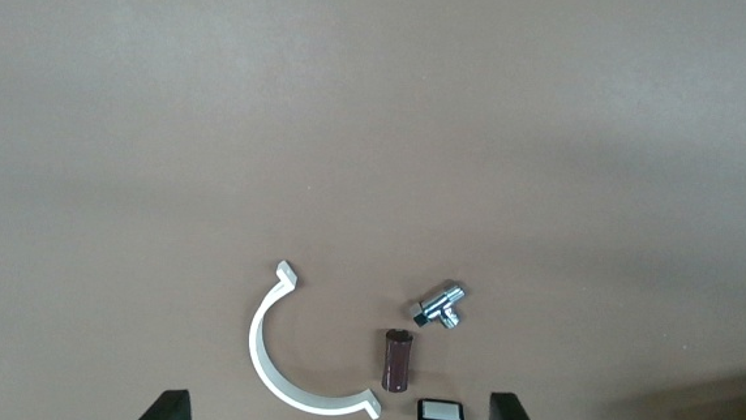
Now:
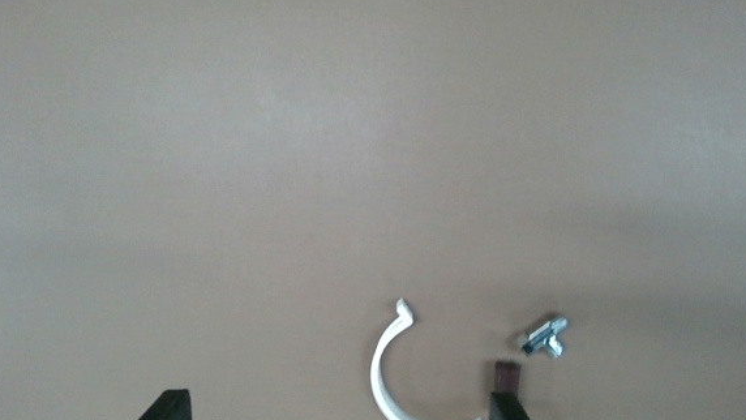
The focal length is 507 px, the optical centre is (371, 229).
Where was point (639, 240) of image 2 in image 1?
[549, 204]
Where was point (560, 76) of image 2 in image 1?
[473, 5]
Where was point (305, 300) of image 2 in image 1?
[175, 258]
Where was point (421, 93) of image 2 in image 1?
[309, 16]
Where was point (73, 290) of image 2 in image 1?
out of view
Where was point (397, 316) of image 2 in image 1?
[278, 280]
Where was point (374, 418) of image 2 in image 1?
[256, 387]
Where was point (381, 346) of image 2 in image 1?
[261, 311]
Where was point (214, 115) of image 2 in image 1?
[54, 29]
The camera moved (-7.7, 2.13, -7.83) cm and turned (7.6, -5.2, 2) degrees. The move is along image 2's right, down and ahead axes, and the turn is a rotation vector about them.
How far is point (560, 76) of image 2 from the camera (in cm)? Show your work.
In image 1: (473, 5)
Lens distortion: small
Corrected for the turn = (473, 5) rotated by (-7.6, 5.2, -2) degrees = (509, 74)
Shift in x = 509 - 560 = -51 px
Pixels from centre = 509 - 371 = 138 px
Depth = (focal length * move right - pixels from centre * move ahead) / shift = (507 * (-7.7) - 138 * (-7.83)) / (-51) = (-3903.9 - (-1080.54)) / (-51) = -2823.36 / (-51) = 55.4 cm
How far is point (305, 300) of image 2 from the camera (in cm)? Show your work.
In image 1: (175, 258)
Lens distortion: small
Corrected for the turn = (175, 258) rotated by (-7.6, 5.2, -2) degrees = (226, 330)
Shift in x = 226 - 305 = -79 px
Pixels from centre = 226 - 371 = -145 px
Depth = (focal length * move right - pixels from centre * move ahead) / shift = (507 * (-7.7) - (-145) * (-7.83)) / (-79) = (-3903.9 - 1135.35) / (-79) = -5039.25 / (-79) = 63.8 cm
